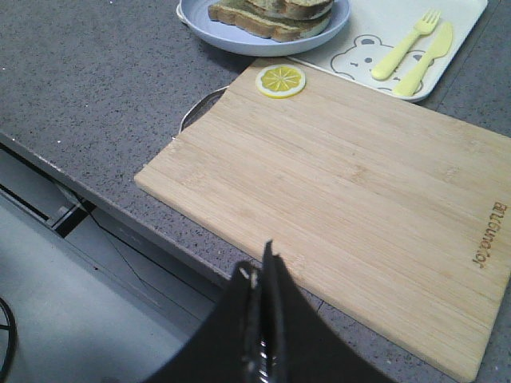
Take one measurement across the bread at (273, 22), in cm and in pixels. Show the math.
Actual size ≈ 15.4 cm
Opposite edges: (208, 13), (322, 29)
Size in pixels = √((322 − 208)² + (29 − 13)²) = 115 px
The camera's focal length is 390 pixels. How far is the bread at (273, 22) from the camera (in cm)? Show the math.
Depth = focal length × actual size ÷ size in pixels = 390 × 15.4 ÷ 115 = 52.2 cm
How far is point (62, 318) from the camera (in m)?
1.187
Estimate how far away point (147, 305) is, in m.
1.192
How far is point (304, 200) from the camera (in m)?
0.364
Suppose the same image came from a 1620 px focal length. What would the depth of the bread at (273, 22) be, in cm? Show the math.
Depth = focal length × actual size ÷ size in pixels = 1620 × 15.4 ÷ 115 = 216.9 cm
